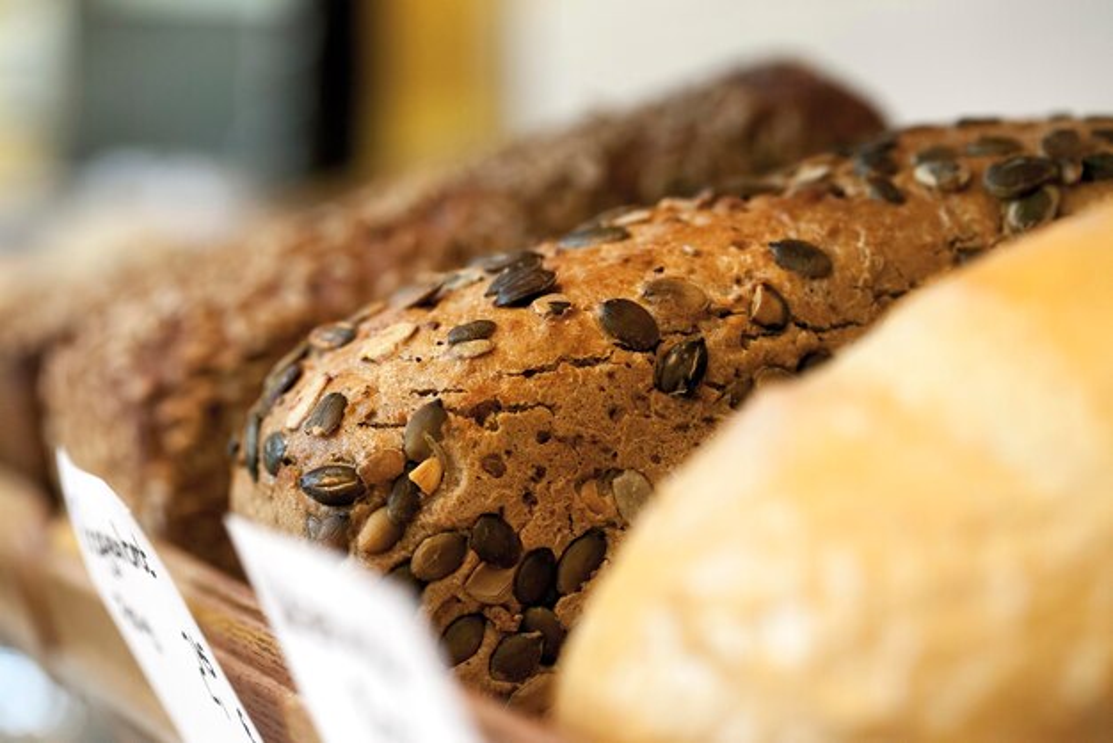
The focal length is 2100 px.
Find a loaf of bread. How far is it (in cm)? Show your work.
Position in the image: (367, 249)
Edge pixels: (54, 434), (808, 71)
Size in pixels = √((808 - 54)² + (434 - 71)²) = 837 px
Actual size ≈ 22.0 cm
Distance from the camera = focal length × actual size / size in pixels = 2100 × 22.0 / 837 = 55.2 cm
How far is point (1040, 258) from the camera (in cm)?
34.4
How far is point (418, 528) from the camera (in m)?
0.400
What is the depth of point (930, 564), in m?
0.319
